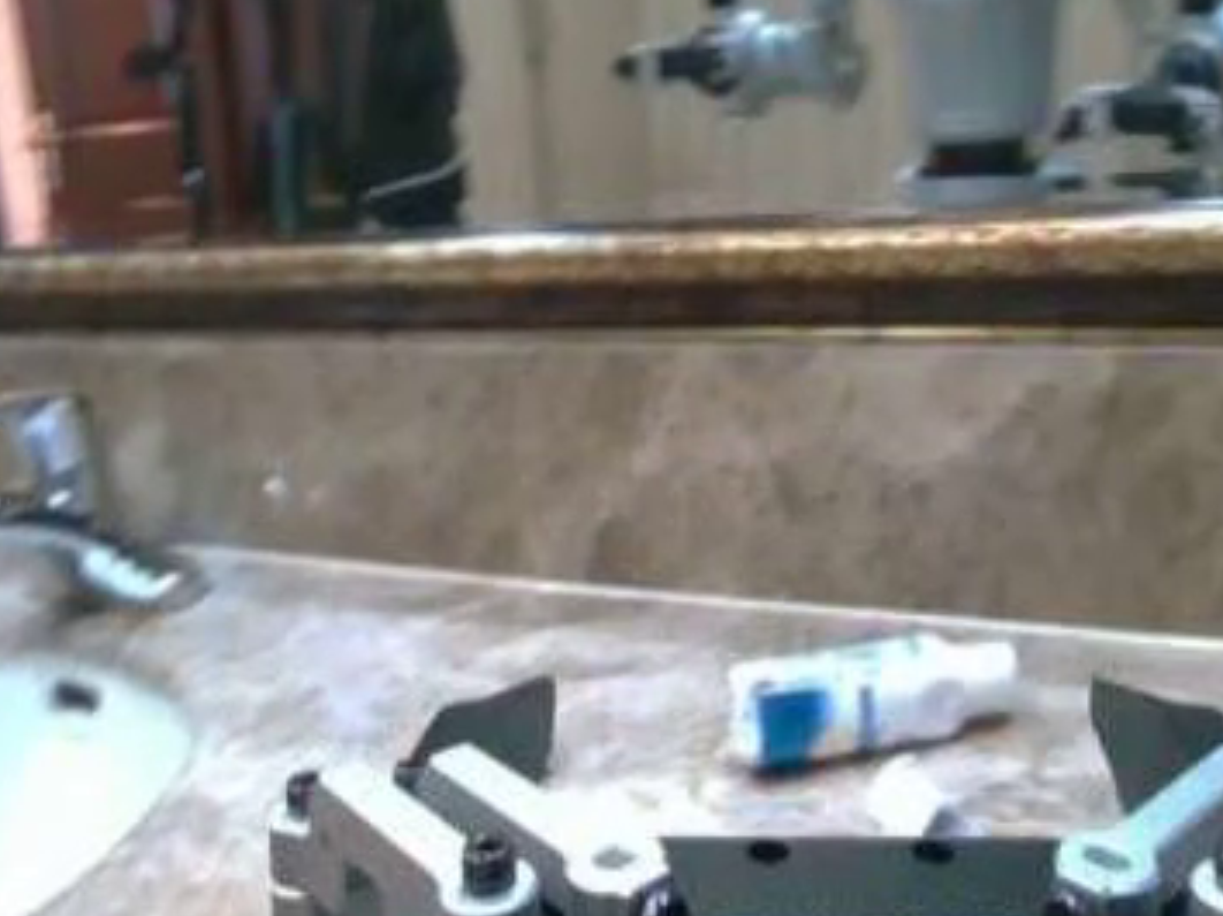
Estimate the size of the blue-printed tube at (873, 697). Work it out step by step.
True size ~ 14.2 cm
Endpoints: (729, 722), (1016, 674)
Size in pixels = sqrt((1016 - 729)**2 + (722 - 674)**2) = 291 px
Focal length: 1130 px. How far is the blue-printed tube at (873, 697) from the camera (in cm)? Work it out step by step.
Distance from the camera = focal length * true size / size in pixels = 1130 * 14.2 / 291 = 55.1 cm
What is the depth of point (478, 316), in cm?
73.5
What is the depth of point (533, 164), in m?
2.88
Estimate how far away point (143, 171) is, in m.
2.47
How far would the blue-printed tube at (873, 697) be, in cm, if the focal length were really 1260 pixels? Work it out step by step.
Distance from the camera = focal length * true size / size in pixels = 1260 * 14.2 / 291 = 61.5 cm
